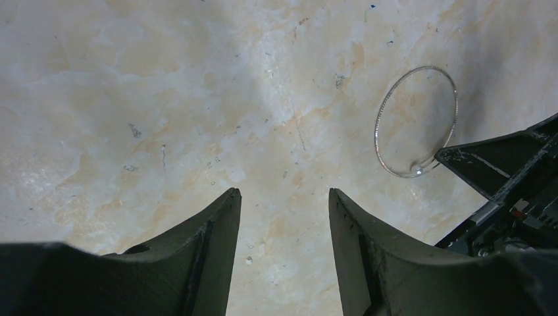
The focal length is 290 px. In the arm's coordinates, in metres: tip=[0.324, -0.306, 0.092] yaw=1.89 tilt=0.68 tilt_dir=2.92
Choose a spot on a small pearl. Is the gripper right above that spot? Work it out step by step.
Small pearl: at (417, 169)
Where the gripper would land: (244, 155)
Error right in the picture ≈ 0.192 m
Error up in the picture ≈ -0.039 m
Picture right, in the arm's axes = (cos(yaw), sin(yaw)) = (cos(1.89), sin(1.89)) = (-0.314, 0.949)
Picture up, in the arm's axes = (-sin(yaw), cos(yaw)) = (-0.949, -0.314)
Move = error right × picture right + error up × picture up = 0.192 × (-0.314, 0.949) + (-0.039) × (-0.949, -0.314) = (-0.023, 0.194) m
Target = tip + move = (0.324, -0.306) + (-0.023, 0.194) = (0.301, -0.112) m
Distance to move = √((-0.023)² + 0.194²) = 0.195 m
Lined up (within 0.02 m)? 0.195 ≥ 0.02, so no
